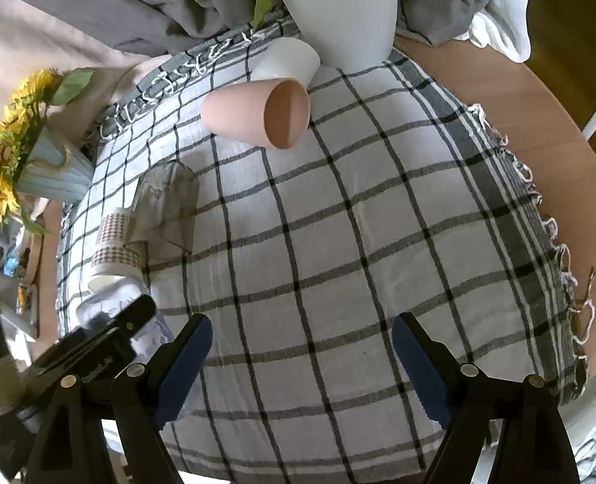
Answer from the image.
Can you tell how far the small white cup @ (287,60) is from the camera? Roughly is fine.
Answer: 24 cm
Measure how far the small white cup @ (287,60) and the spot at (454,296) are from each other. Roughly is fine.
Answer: 28 cm
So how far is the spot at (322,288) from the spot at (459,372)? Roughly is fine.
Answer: 15 cm
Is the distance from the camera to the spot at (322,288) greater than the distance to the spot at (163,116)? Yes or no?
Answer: no
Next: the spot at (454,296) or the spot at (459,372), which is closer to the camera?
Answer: the spot at (459,372)
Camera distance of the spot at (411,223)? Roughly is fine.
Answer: 20 cm
